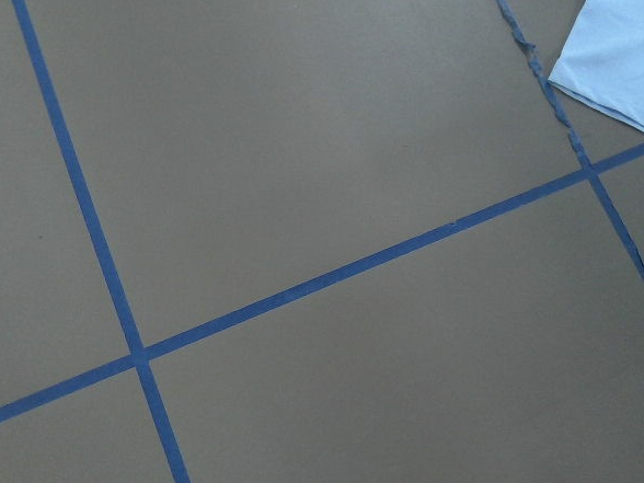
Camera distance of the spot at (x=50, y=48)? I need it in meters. About 0.417 m.
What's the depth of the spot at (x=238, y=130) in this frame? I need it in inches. I'd say 16.5 in.
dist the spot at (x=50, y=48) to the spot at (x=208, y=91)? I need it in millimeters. Straight line: 134 mm.
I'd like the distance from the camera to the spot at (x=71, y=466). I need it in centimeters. I'd say 35.3 cm.
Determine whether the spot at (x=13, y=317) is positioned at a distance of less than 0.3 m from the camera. No
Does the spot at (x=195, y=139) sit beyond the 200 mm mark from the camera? Yes
